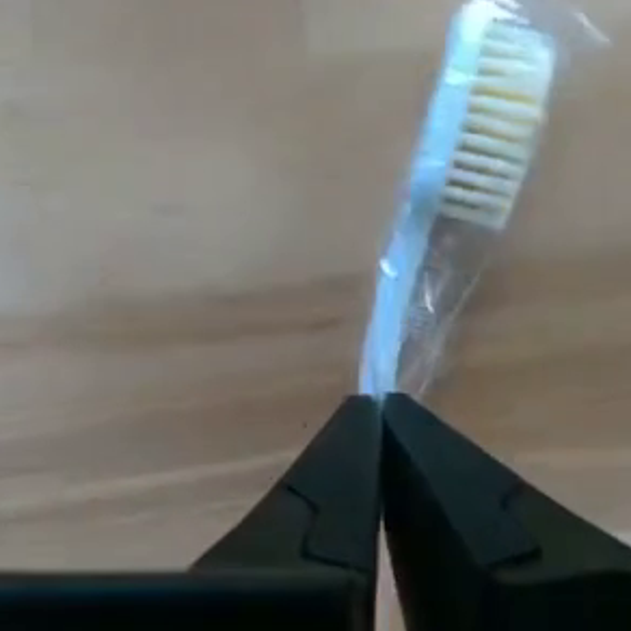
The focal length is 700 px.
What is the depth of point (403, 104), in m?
0.113
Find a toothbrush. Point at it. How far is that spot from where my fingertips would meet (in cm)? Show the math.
Where the fingertips would meet: pixel (389, 417), depth ≈ 10.9 cm
Toothbrush: pixel (487, 113), depth ≈ 11.2 cm
Forward = object depth - fingertip depth = 11.2 - 10.9 = 0.3 cm
Right of the fingertips ≈ 1.6 cm
Down from the fingertips ≈ -4.8 cm
Total distance = √(forward² + right² + down²) = √(0.3² + 1.6² + (-4.8)²) = 5.1 cm
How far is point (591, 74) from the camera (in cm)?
11.0
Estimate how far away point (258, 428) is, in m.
0.125
